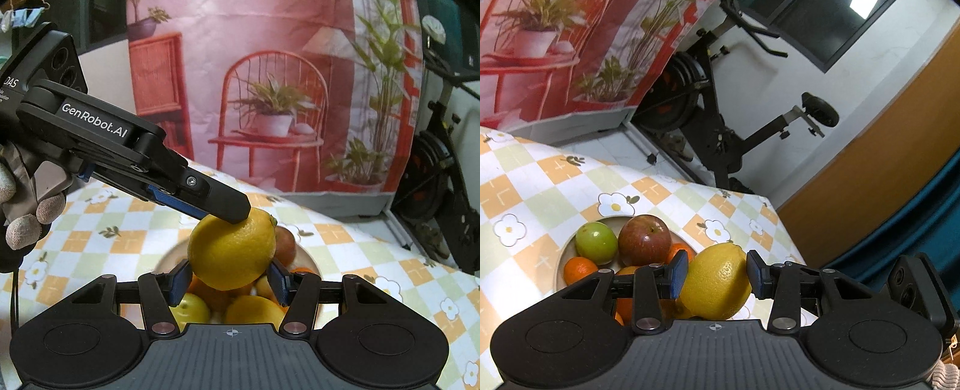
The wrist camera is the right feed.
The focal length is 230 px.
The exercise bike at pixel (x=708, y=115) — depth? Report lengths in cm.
114.2 centimeters
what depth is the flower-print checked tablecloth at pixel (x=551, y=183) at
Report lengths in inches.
9.6 inches
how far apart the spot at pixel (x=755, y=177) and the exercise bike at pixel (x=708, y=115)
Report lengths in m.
0.530 meters
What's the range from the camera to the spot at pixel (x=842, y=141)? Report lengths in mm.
1146 millimeters
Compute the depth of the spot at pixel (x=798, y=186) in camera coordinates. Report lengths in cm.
128.4 centimeters
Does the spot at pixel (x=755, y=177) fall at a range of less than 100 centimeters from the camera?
no
